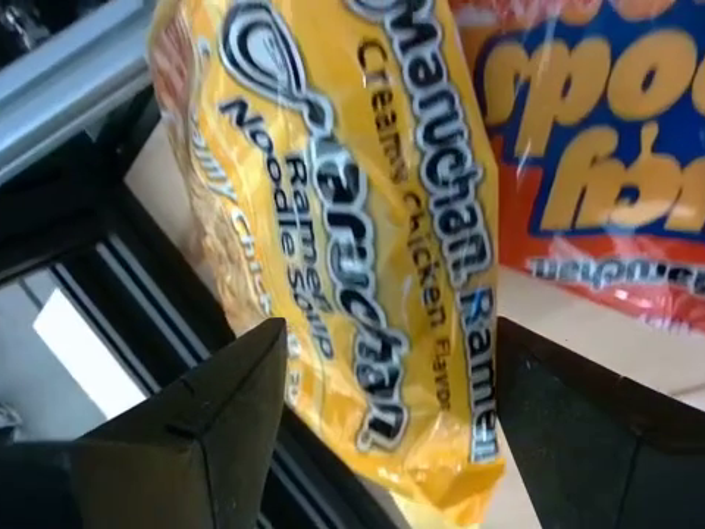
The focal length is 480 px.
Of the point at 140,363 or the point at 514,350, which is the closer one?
the point at 514,350

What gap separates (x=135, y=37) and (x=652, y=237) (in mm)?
156

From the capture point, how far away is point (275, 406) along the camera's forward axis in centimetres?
9.5

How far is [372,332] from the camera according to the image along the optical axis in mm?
99

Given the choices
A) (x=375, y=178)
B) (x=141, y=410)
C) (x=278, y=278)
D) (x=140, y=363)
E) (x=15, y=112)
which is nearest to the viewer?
(x=141, y=410)

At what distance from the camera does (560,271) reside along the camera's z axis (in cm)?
11.2

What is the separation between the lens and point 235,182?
0.349 feet

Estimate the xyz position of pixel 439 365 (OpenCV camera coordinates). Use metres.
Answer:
(0.017, 0.020, 0.096)

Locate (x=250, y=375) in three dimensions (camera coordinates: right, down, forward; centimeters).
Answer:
(-1.7, 1.8, 7.9)

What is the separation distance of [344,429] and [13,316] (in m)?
2.385

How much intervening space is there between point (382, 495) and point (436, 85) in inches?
8.18

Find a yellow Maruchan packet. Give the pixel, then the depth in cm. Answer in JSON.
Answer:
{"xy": [354, 234], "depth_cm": 9.2}

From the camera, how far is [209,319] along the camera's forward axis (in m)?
0.219

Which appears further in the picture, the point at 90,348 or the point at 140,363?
the point at 90,348

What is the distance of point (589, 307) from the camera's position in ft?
0.473

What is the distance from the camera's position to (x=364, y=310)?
0.320ft

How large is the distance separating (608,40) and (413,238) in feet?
0.159

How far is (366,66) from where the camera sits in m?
0.080
